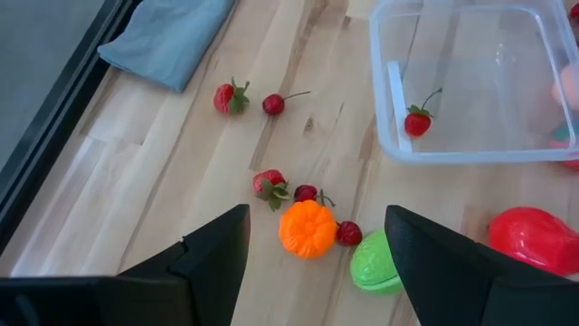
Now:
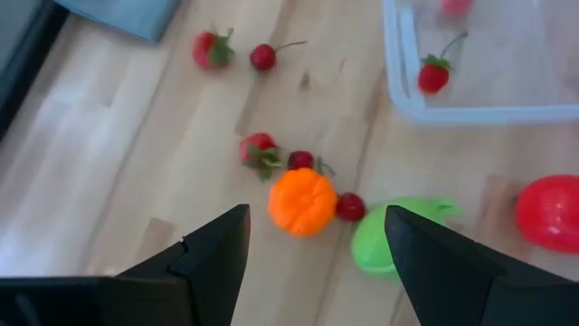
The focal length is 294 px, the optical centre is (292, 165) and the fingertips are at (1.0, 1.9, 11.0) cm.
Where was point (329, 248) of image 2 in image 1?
[330, 271]
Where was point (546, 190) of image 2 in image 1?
[513, 220]
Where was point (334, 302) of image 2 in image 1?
[335, 319]
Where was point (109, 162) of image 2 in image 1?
[138, 193]
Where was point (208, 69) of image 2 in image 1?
[227, 114]
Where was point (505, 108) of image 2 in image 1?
[477, 150]
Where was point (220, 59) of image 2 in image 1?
[237, 106]
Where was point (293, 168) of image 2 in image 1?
[299, 200]
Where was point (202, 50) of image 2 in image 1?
[222, 99]
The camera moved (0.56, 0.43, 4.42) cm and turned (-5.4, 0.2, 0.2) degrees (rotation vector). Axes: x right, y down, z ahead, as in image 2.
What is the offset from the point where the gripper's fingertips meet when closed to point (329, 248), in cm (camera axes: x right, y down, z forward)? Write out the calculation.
Match in image 1: (330, 271)
Lens distortion: small
Corrected for the turn = (330, 271) rotated by (5.4, -0.2, -0.2) degrees = (328, 240)
Shift in y = 240 - 248 = -8 px, too small to triangulate
Estimated depth ≈ 24.2 cm
Right of the camera = (x - centre x) × depth / focal length = (329 - 292) × 24.2 / 294 = 3.0 cm
Down from the camera = (y - centre y) × depth / focal length = (248 - 165) × 24.2 / 294 = 6.8 cm
Offset = (right, down, depth) - fingertips = (3.0, 6.8, 24.2) - (1.0, 1.9, 11.0) = (2.0, 4.9, 13.2) cm
Would closing now pinch that exact spot? no
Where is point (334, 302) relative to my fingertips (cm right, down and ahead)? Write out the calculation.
Match in image 1: (335, 319)
Lens distortion: small
Corrected for the turn = (335, 319) rotated by (5.4, -0.2, -0.2) degrees = (333, 285)
Shift in y = 285 - 302 = -17 px
Pixels from centre = 285 - 165 = 120 px
Depth = (focal length × move down - pixels from centre × move ahead) / shift = (294 × 0.43 - 120 × 4.42) / (-17) = (126.42 - 530.4) / (-17) = -403.98 / (-17) = 23.8 cm
Right of the camera = (x - centre x) × depth / focal length = (334 - 292) × 23.8 / 294 = 3.4 cm
Down from the camera = (y - centre y) × depth / focal length = (302 - 165) × 23.8 / 294 = 11.1 cm
Offset = (right, down, depth) - fingertips = (3.4, 11.1, 23.8) - (1.0, 1.9, 11.0) = (2.4, 9.2, 12.8) cm
Would closing now pinch that exact spot? no
